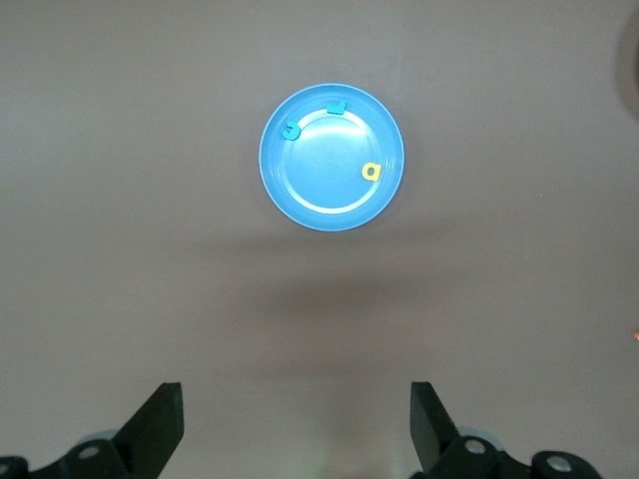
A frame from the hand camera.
The in-plane displacement between the gripper axis and the blue plate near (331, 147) amounts to 2.3 cm right and 16.4 cm up.
Along the tool axis, the blue plate sits beyond the tool tip by 39.5 cm.
